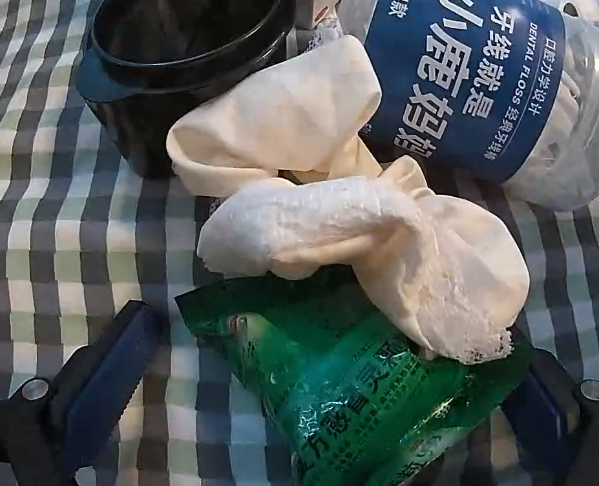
Relative to the camera, point [254, 184] sits at a depth of 8 cm.
Relative to the camera, point [283, 483] sits at a depth of 9 cm.
Relative to the camera, point [188, 69] sits at a depth of 8 cm.
Relative to the camera, point [266, 199] sits at a depth of 7 cm.
Relative to the camera, point [254, 220] sits at a depth of 7 cm.
Relative to the camera, point [103, 218] sits at a depth of 11 cm.
Point [358, 356] has a depth from the camera of 7 cm.
From point [254, 220] to point [358, 356] it is 3 cm.
